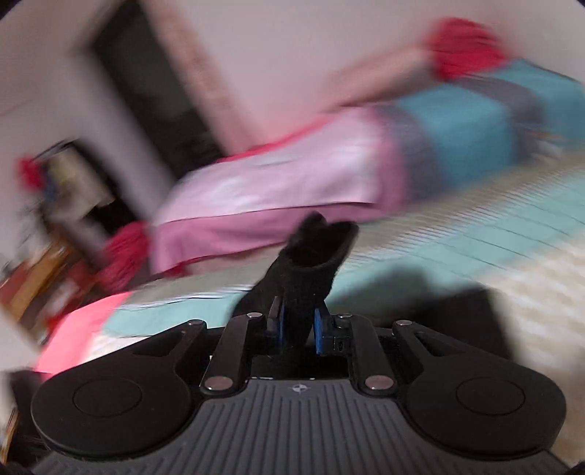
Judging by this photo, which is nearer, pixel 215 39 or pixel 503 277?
pixel 503 277

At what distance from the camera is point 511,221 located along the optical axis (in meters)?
0.253

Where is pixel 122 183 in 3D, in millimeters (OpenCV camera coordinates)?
(-1374, -421, 1793)

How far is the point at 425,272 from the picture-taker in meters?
0.285

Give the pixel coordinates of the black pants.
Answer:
(311, 263)

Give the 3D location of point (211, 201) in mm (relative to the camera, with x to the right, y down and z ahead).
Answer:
(-331, -135, 1007)

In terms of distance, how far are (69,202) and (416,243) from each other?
2.345 m

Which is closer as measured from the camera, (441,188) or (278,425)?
(278,425)

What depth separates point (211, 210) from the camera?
38.26 inches

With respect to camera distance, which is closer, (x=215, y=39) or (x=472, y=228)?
(x=472, y=228)

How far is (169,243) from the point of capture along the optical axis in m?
1.059

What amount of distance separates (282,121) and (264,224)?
72.5 cm

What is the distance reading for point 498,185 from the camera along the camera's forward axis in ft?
1.006

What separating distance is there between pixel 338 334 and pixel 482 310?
0.677 feet

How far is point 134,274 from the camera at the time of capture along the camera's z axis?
1.850 meters

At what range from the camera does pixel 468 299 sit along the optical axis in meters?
0.232

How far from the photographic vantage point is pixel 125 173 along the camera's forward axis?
1.727 m

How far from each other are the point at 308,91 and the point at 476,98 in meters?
0.807
